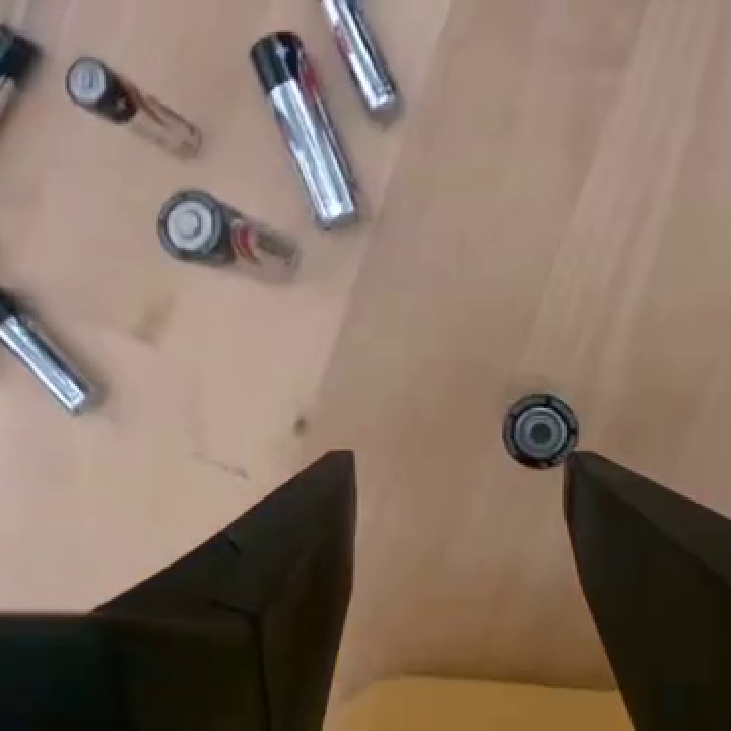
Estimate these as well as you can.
The Euclidean distance from the gripper fingertips to the silvery battery at (285, 70) is 11.5 centimeters.
The Euclidean distance from the gripper fingertips to the small dark-and-silver battery at (212, 236) is 6.9 centimeters.
